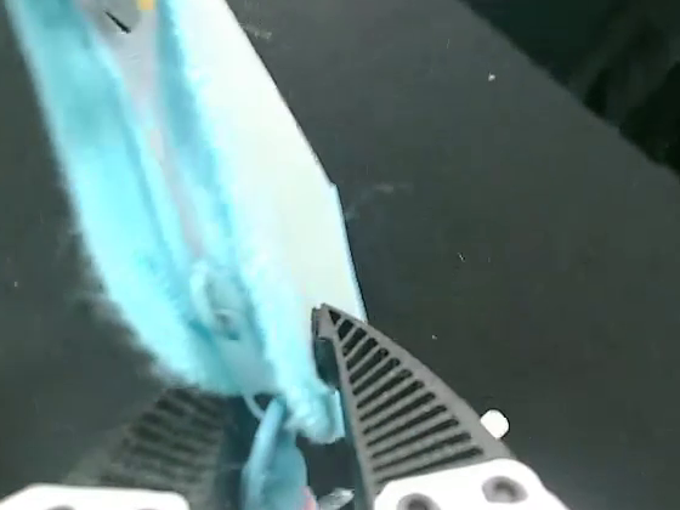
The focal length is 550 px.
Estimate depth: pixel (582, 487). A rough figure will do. About 28 centimeters
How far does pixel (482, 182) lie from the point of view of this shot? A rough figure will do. About 37 centimeters
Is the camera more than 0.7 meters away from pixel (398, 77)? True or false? False
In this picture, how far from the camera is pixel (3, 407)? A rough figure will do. About 24 centimeters
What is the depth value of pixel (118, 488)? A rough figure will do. About 8 centimeters
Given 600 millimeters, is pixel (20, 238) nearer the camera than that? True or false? True
